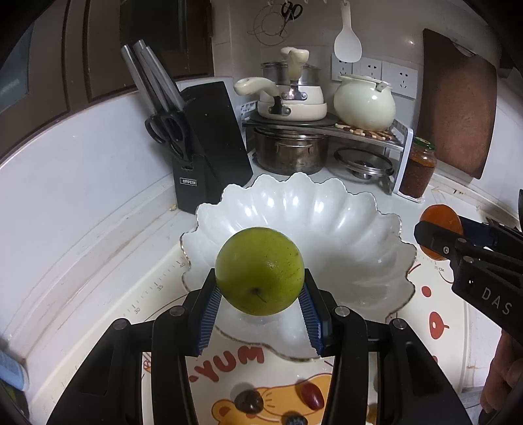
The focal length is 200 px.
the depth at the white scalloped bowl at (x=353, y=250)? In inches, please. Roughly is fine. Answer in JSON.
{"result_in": 11}
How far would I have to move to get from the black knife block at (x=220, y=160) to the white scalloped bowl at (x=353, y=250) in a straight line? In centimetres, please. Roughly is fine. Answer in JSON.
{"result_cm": 26}
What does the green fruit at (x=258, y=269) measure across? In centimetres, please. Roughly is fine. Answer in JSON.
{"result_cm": 4}
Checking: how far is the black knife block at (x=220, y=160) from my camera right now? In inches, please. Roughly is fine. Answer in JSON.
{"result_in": 13}
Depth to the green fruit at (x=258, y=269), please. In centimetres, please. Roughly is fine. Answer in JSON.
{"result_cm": 9}
